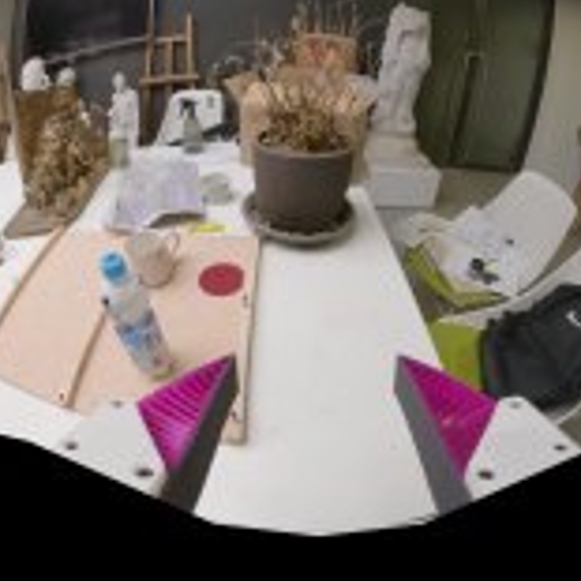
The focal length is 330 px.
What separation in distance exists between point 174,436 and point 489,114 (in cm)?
378.4

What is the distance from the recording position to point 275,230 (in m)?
0.726

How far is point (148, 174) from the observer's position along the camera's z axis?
929 mm

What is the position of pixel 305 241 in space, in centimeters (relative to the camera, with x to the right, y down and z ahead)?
(3.1, -10.1, 67.8)

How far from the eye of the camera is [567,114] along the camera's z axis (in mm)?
2148

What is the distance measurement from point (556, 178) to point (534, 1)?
6.956 feet

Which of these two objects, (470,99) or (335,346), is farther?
(470,99)

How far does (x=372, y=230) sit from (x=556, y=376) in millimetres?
644

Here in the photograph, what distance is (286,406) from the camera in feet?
1.463

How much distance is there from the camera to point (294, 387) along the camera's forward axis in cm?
46.8

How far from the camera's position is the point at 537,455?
63mm

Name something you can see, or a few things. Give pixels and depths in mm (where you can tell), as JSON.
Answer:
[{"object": "brown board", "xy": [69, 327], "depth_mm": 499}, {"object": "large potted dried plant", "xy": [301, 129], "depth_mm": 604}, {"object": "water bottle", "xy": [136, 320]}]

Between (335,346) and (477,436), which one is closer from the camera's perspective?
(477,436)

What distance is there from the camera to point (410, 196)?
7.717 ft

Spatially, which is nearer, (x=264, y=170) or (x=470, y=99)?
(x=264, y=170)

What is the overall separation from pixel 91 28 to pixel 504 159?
4.503m

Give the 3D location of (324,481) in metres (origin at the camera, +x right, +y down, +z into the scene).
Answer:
(0.036, 0.247, 0.363)

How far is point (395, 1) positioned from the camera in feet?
5.769
